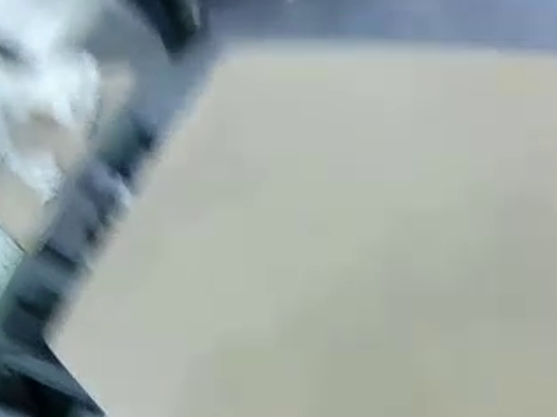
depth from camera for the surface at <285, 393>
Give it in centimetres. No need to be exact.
Relative to the camera, the surface at <285, 393> sits at a depth of 63 cm.
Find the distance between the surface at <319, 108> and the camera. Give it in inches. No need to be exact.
The z-distance from the camera to the surface at <319, 108> is 34 in.
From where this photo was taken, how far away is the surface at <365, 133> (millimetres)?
From the viewpoint of this photo, the surface at <365, 133> is 761 mm away.
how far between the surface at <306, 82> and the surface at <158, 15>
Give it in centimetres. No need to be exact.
A straight line from the surface at <306, 82> to the surface at <158, 15> would be 284 cm long.
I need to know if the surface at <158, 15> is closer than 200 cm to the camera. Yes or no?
no
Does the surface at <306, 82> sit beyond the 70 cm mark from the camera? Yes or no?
yes
